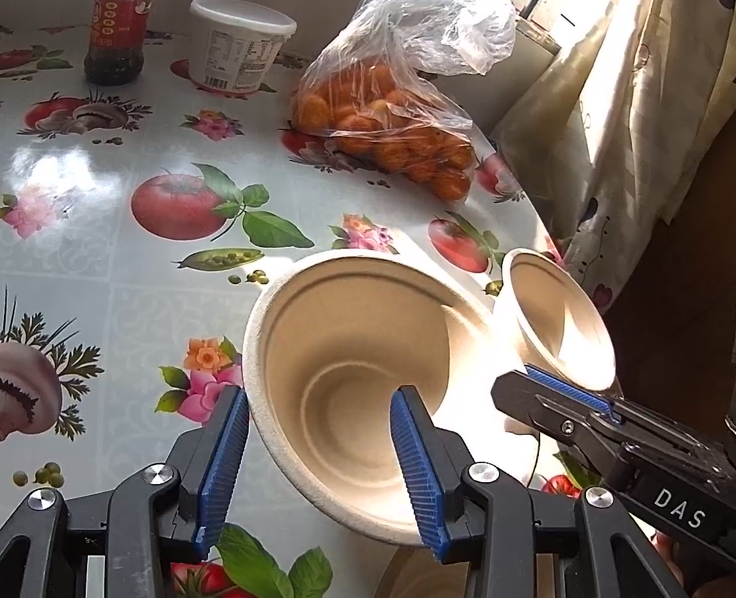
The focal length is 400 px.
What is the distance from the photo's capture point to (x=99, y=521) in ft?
0.191

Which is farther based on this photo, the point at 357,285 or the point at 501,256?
the point at 501,256

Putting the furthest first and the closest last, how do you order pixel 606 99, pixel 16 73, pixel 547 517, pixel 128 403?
pixel 606 99
pixel 16 73
pixel 128 403
pixel 547 517

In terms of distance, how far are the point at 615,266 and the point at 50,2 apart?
0.932 metres

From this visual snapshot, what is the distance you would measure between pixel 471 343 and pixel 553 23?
2.626 feet

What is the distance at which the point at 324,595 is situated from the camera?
0.493 feet

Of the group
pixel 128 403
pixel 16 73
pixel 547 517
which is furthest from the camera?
pixel 16 73

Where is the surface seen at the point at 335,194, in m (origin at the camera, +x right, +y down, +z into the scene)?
(-0.026, -0.089, 0.334)

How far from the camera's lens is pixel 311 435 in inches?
6.39

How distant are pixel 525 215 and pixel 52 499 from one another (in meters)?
0.474

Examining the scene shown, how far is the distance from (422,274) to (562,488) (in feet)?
0.668

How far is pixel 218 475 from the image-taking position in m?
0.079

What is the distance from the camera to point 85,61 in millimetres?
278

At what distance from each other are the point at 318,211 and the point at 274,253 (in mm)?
64

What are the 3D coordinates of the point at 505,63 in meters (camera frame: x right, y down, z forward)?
(0.254, -0.408, 0.592)

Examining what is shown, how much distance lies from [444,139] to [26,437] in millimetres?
416

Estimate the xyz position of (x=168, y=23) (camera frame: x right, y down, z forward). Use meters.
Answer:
(-0.254, -0.374, 0.398)

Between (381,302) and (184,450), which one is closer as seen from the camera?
(184,450)

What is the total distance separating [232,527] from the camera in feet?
0.500

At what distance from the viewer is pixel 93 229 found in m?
0.205

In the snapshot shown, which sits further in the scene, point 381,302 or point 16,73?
point 16,73

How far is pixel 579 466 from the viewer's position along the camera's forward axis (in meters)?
0.273

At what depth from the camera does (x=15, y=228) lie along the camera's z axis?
0.576 feet
